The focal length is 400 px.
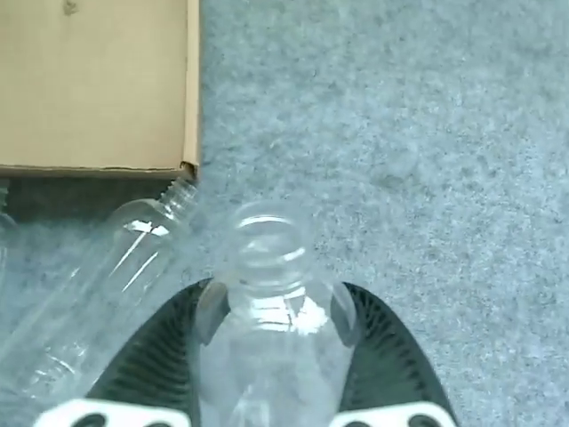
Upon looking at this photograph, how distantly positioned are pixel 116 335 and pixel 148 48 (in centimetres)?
15.0

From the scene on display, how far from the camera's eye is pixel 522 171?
242 mm

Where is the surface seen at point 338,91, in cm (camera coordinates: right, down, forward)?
(2.5, -7.0, 23.0)

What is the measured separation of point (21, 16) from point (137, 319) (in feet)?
0.55

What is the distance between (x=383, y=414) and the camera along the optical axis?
0.07 m

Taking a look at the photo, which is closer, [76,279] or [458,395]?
[76,279]

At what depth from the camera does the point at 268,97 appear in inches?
8.78

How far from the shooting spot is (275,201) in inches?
8.59

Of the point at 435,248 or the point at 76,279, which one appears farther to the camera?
the point at 435,248

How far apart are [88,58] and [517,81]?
9.76 inches

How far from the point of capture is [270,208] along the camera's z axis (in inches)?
8.52

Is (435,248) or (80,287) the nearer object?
(80,287)

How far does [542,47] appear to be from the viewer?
9.94 inches

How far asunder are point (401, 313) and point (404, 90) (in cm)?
12.9

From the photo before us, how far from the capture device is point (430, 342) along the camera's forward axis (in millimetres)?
225

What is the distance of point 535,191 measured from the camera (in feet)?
0.79

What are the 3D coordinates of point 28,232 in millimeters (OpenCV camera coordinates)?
(-132, 9, 200)

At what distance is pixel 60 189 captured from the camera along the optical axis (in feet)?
0.67

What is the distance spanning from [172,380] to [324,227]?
0.15m

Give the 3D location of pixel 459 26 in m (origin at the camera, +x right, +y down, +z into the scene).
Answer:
(0.100, -0.115, 0.245)
